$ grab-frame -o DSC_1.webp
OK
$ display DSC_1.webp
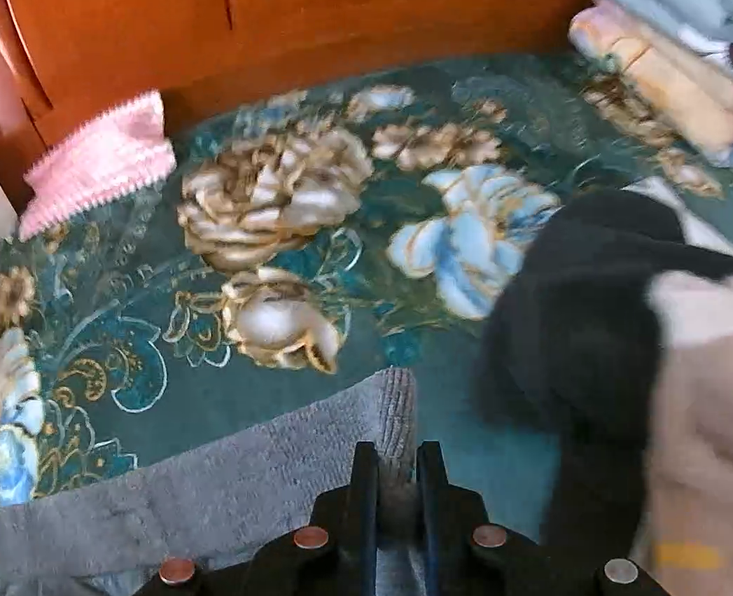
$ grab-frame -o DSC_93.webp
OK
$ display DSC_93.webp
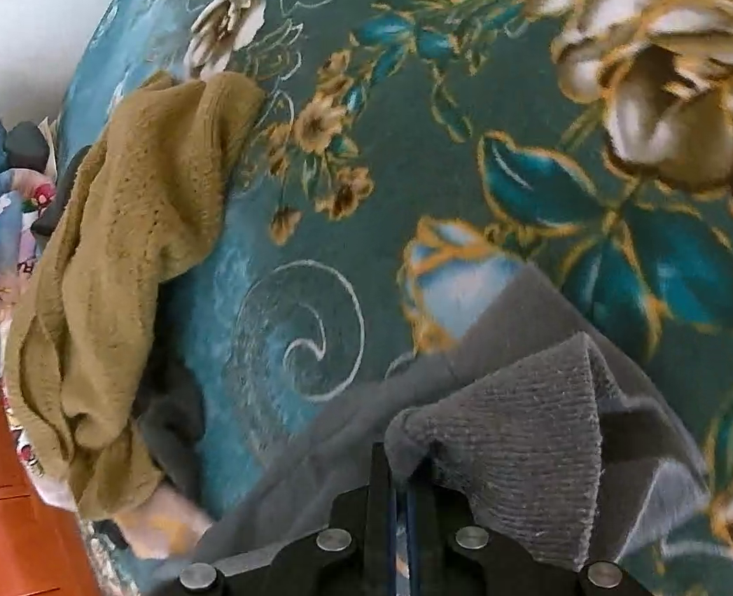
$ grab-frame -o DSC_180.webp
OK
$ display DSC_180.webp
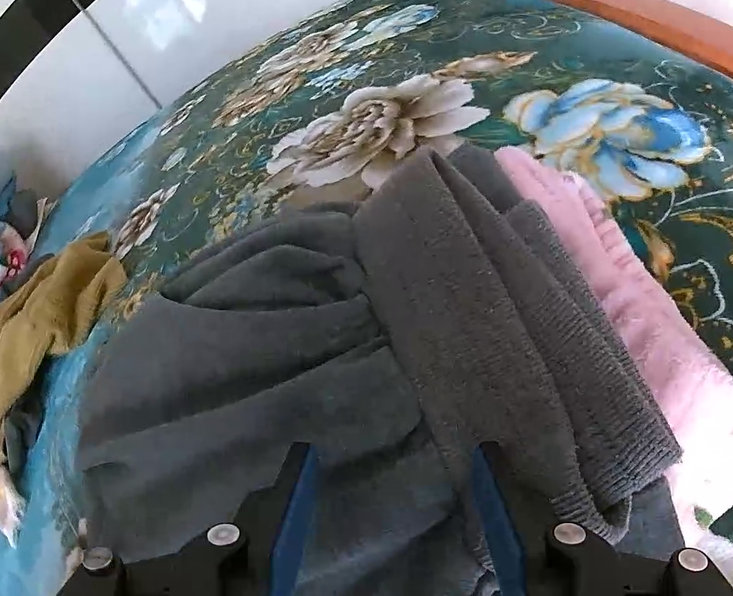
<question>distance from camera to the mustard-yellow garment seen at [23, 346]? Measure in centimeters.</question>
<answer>Roughly 45.9 cm.</answer>
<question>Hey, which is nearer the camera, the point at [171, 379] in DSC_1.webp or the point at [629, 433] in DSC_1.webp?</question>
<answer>The point at [629, 433] in DSC_1.webp.</answer>
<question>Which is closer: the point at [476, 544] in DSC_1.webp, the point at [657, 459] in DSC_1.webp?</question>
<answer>The point at [476, 544] in DSC_1.webp.</answer>
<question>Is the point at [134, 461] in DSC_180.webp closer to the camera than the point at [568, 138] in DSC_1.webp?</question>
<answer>Yes.</answer>
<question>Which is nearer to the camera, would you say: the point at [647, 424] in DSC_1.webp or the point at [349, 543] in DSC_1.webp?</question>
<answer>The point at [349, 543] in DSC_1.webp.</answer>
